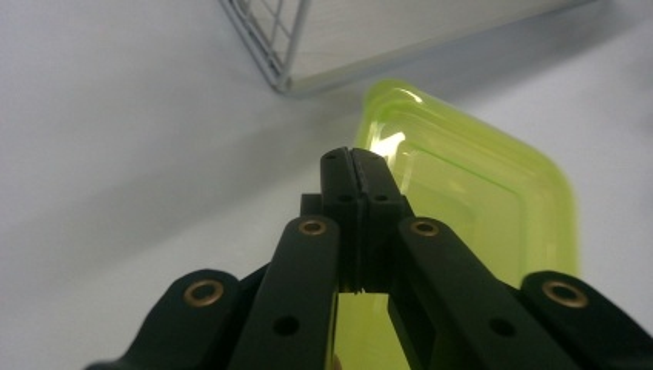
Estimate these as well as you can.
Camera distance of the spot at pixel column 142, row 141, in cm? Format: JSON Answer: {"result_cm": 15.9}
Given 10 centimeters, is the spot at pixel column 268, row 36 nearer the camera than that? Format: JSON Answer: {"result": false}
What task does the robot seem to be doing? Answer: Possibly reaching for the green plastic item
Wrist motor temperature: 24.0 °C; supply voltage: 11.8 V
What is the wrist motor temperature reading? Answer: 24.0 °C
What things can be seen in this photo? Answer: A black gripper, a translucent yellow-green plastic lid or tray, and part of a wire rack or basket with a pale base, on a white surface.
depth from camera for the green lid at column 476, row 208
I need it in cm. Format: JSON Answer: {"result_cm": 18.5}
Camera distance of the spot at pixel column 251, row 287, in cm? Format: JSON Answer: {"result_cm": 6.6}
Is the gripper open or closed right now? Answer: Closed
